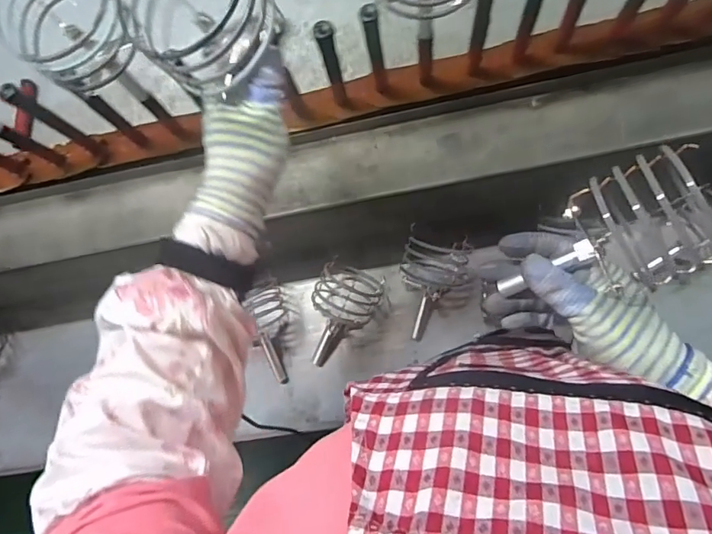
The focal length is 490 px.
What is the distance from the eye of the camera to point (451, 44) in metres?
0.605

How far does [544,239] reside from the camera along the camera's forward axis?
1.277ft

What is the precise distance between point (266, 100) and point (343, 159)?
229 millimetres

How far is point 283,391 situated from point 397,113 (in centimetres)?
42.7

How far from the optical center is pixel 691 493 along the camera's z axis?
221 mm

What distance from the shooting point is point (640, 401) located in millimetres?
270

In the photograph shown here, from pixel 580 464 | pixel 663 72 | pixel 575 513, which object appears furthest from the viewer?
pixel 663 72

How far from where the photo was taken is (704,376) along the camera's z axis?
0.338m

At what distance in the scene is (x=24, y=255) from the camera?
2.042 feet

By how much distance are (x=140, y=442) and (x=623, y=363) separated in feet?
1.080

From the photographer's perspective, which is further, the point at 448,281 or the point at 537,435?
the point at 448,281

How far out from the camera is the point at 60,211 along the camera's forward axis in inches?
24.69

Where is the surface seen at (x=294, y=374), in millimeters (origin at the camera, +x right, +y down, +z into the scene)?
(-92, 163, 745)

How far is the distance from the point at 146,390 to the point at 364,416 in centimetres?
14.5

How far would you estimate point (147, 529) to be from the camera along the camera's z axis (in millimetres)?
268

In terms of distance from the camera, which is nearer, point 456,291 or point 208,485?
point 208,485

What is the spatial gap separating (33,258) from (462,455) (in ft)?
1.964

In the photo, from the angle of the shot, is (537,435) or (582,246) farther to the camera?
(582,246)

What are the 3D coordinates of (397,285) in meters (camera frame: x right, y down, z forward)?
(0.062, 0.028, 0.739)

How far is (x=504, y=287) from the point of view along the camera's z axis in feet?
1.318

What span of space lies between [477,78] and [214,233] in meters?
0.376

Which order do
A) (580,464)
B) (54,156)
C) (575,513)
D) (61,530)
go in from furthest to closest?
(54,156)
(61,530)
(580,464)
(575,513)

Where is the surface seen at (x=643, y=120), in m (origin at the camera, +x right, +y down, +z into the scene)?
(0.317, -0.161, 0.543)
